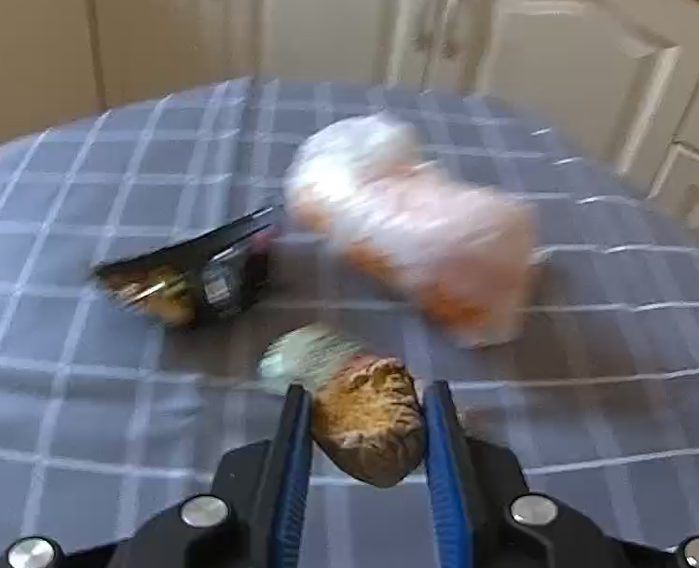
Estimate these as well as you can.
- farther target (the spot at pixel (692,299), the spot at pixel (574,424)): the spot at pixel (692,299)
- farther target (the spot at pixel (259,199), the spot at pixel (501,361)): the spot at pixel (259,199)
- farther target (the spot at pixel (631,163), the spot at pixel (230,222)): the spot at pixel (631,163)
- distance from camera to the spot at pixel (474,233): 193 mm
